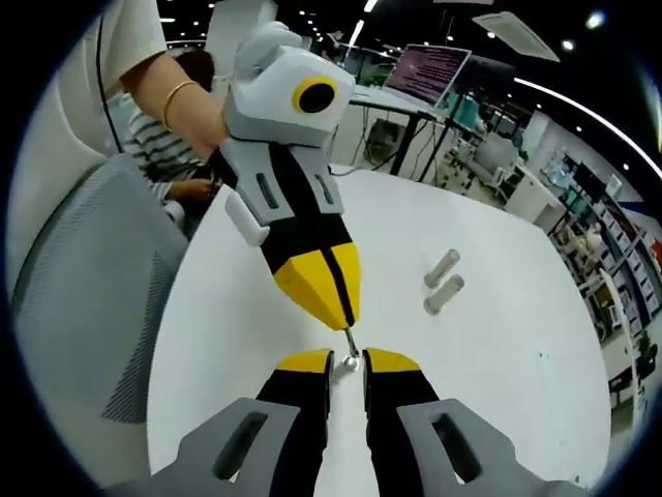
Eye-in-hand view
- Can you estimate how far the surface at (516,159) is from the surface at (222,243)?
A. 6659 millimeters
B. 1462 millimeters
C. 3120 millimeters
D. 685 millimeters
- C
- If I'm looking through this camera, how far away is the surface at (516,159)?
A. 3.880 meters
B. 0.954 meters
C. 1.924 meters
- C
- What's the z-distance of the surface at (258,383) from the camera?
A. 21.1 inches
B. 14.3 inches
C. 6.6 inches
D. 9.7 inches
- C
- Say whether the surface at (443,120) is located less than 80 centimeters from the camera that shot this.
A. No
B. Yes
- A
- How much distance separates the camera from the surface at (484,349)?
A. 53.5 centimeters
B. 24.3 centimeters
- B
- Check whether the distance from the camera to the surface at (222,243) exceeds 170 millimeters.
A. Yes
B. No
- A
